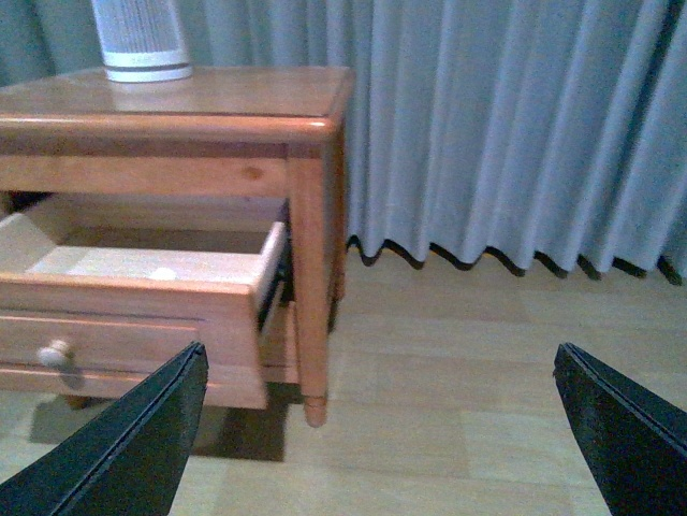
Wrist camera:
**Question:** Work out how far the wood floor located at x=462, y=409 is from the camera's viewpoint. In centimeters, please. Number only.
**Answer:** 75.2

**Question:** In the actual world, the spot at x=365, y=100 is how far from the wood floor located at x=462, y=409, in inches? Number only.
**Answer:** 25.9

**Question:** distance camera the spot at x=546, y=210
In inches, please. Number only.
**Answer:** 41.2

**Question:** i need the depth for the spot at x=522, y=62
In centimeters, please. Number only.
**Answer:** 86.5

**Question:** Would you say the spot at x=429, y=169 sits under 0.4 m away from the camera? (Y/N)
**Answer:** N

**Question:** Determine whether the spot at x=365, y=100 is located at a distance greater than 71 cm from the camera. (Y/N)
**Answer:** Y

